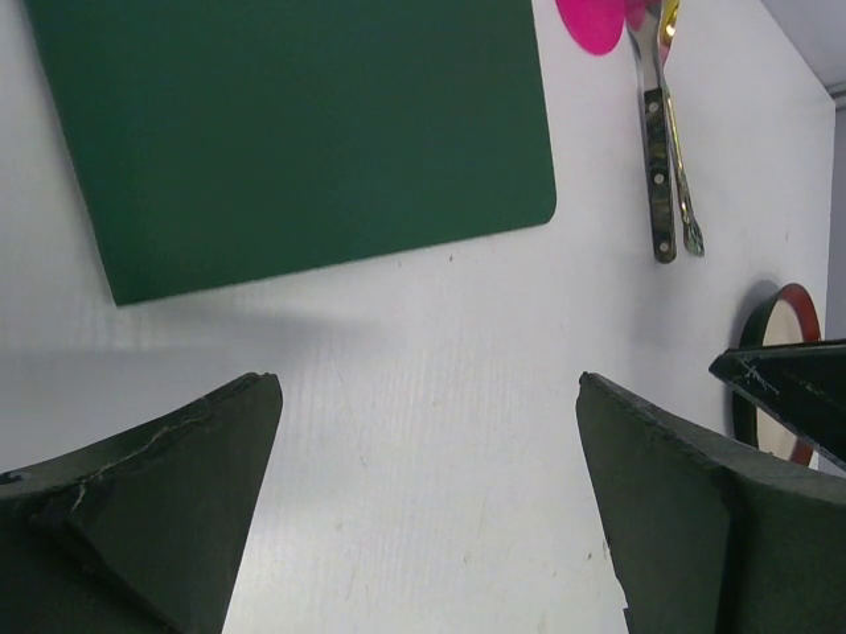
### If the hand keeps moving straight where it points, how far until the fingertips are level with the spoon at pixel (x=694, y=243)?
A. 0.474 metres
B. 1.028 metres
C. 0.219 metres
C.

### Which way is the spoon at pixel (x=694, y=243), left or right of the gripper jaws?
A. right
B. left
A.

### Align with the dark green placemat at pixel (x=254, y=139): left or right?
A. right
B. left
B.

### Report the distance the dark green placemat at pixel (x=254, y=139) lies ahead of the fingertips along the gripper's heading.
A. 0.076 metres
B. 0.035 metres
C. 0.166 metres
A.

